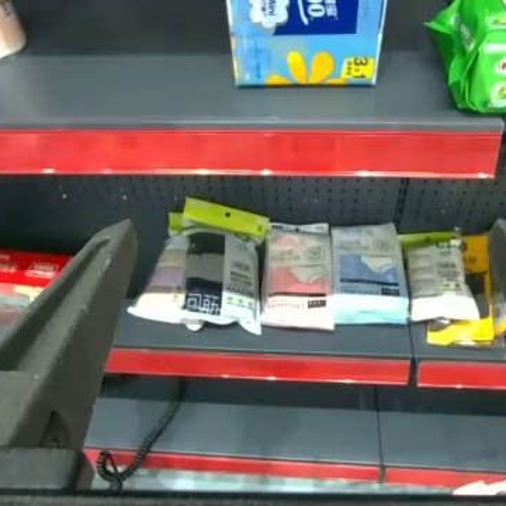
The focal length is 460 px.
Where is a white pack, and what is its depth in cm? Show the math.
Position in the image: (298, 243)
Endpoints: (264, 276), (331, 276)
Size in the image = 331 − 264 = 67 px
Physical size ≈ 11.1 cm
Distance from the camera = focal length × physical size ÷ size in the image = 460 × 11.1 ÷ 67 = 76.2 cm
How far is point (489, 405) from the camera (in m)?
1.11
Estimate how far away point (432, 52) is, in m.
0.48
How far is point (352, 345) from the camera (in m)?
0.74
